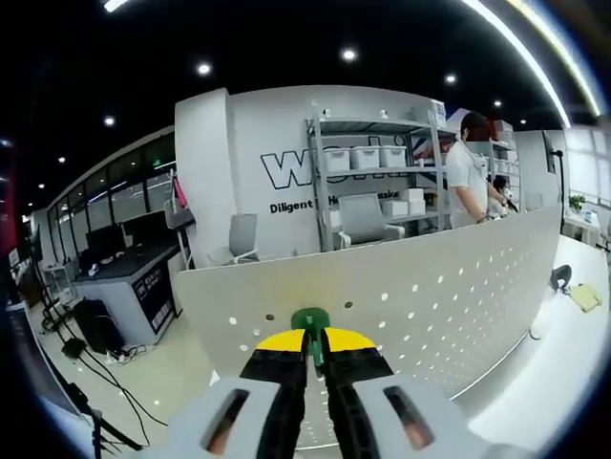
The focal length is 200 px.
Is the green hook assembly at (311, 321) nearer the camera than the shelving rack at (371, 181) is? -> yes
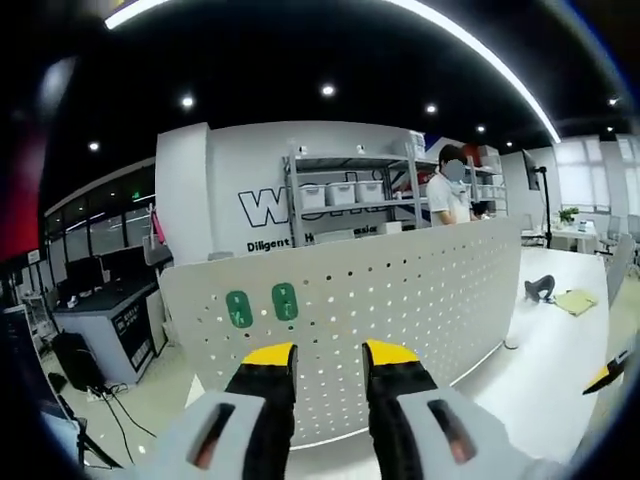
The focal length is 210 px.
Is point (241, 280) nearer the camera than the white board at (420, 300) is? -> yes
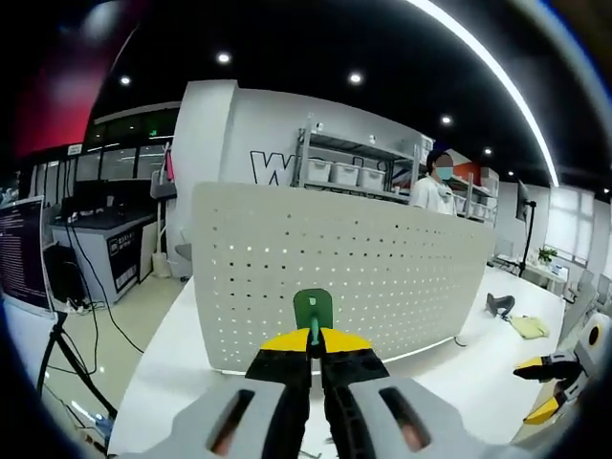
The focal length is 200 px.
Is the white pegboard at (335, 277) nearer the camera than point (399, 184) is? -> yes
